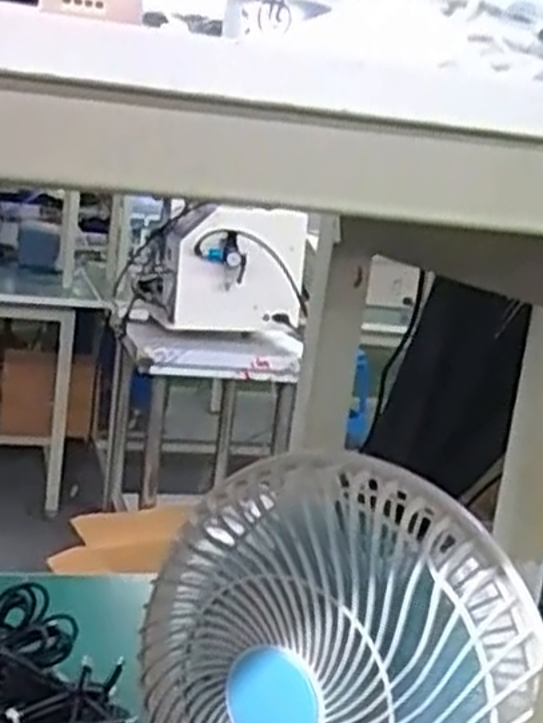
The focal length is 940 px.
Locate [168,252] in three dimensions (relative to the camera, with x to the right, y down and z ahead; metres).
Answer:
(-0.273, -0.288, 2.482)

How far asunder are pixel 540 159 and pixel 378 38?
202mm

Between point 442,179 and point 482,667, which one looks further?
point 482,667

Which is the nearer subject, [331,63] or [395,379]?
[331,63]

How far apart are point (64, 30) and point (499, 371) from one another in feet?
1.803

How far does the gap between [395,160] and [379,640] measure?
0.212 metres

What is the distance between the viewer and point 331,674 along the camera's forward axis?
16.32 inches

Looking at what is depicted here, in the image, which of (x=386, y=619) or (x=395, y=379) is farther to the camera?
(x=395, y=379)

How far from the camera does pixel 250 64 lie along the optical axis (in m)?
0.455

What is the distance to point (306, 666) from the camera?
1.372 ft

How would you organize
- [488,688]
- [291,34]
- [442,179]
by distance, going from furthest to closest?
1. [291,34]
2. [488,688]
3. [442,179]

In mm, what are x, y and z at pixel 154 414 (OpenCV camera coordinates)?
(-354, 159, 2823)

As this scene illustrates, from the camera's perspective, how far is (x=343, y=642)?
41.2cm

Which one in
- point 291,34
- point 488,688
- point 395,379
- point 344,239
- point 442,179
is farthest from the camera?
point 395,379

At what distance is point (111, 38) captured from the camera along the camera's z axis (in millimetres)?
284

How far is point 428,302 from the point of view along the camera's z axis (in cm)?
74.6

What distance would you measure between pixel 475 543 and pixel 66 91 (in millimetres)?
267

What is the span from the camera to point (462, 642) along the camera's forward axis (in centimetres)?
40.0

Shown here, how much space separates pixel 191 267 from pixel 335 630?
2042 millimetres

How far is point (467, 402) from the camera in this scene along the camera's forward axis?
0.791m

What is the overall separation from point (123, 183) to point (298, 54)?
22.1 centimetres

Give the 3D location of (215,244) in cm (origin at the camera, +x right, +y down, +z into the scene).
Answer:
(-14.1, -29.2, 234.5)

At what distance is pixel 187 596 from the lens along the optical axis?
466 mm
